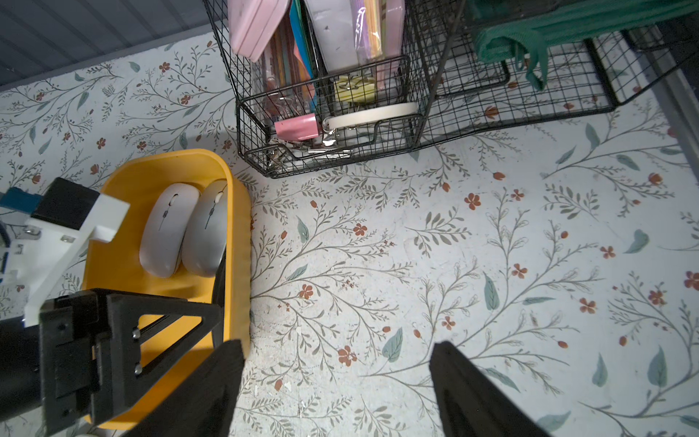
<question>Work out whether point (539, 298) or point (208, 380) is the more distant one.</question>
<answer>Point (539, 298) is the farther one.</answer>
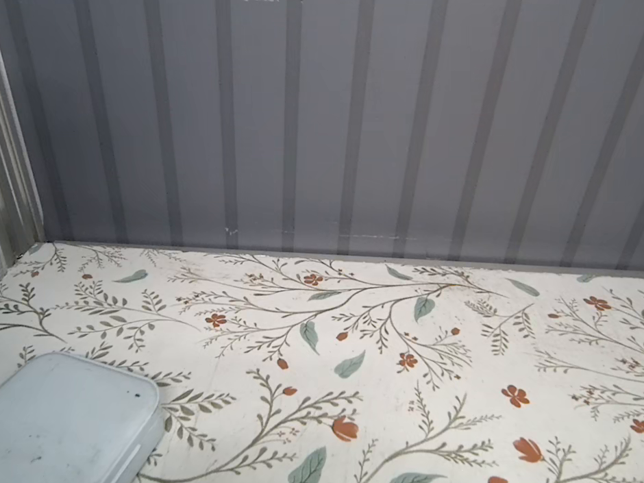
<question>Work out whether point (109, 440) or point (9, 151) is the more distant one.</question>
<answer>Point (9, 151) is the farther one.</answer>
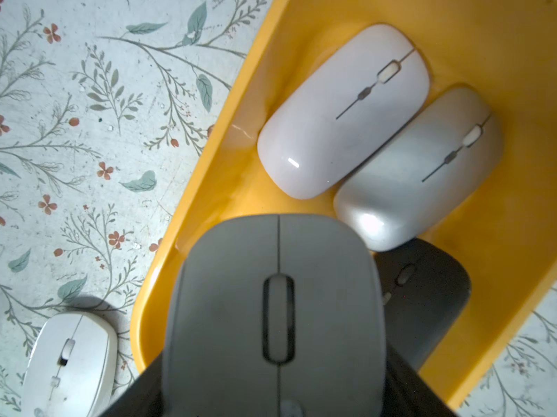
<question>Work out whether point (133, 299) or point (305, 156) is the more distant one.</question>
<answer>Point (133, 299) is the farther one.</answer>
